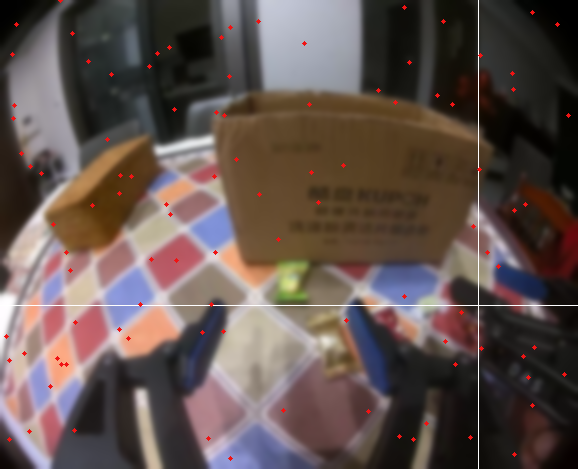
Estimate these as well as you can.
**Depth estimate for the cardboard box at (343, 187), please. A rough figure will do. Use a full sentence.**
The camera sees the cardboard box at (343, 187) at a depth of 16 cm.

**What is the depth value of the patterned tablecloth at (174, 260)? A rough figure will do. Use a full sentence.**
The estimated depth of the patterned tablecloth at (174, 260) from the camera is 24 cm.

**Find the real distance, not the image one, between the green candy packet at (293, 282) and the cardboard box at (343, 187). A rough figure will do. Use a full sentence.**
The green candy packet at (293, 282) and the cardboard box at (343, 187) sit about 9 cm from each other.

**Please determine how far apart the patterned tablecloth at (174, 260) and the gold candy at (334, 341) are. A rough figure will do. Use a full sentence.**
The straight-line distance between the patterned tablecloth at (174, 260) and the gold candy at (334, 341) is 20 cm.

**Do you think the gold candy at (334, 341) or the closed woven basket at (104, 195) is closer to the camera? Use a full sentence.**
Checking the gold candy at (334, 341) against the closed woven basket at (104, 195), the one with less depth is the gold candy.

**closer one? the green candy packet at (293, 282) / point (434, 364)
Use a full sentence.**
In the comparison between the green candy packet at (293, 282) and point (434, 364), the closer to the camera is point (434, 364).

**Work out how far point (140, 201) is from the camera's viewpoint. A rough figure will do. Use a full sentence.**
Point (140, 201) has a depth from the camera of 35 cm.

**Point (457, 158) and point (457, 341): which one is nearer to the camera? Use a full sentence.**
Between point (457, 341) and point (457, 158), the nearer to the camera turns out to be point (457, 158).

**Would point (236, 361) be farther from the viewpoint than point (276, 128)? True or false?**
true

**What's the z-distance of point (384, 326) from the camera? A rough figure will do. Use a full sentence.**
The picture puts point (384, 326) at a depth of 9 cm.

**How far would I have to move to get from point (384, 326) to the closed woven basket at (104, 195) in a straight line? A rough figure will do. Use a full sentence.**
A string stretched from point (384, 326) to the closed woven basket at (104, 195) would measure 38 cm.

